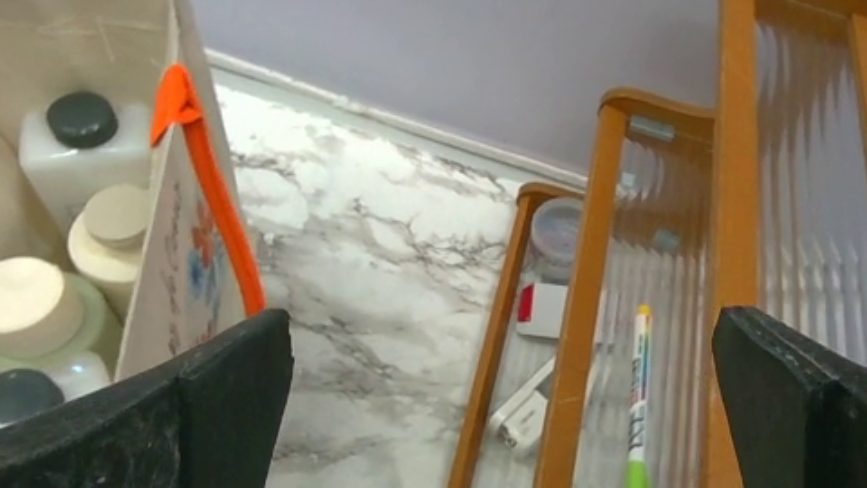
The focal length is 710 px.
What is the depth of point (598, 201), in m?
0.492
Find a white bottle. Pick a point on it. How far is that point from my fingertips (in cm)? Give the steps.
Where the fingertips would meet: pixel (503, 318), depth ≈ 14.9 cm
White bottle: pixel (85, 145), depth ≈ 42.7 cm
Forward = object depth - fingertip depth = 42.7 - 14.9 = 27.8 cm
Right of the fingertips ≈ -26.6 cm
Down from the fingertips ≈ -7.0 cm
Straight-line distance = sqrt(forward^2 + right^2 + down^2) = sqrt(27.8^2 + (-26.6)^2 + (-7.0)^2) = 39.1 cm
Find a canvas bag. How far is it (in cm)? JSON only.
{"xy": [49, 38], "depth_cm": 39.3}
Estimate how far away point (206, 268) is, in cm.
39.2
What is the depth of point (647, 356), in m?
0.427
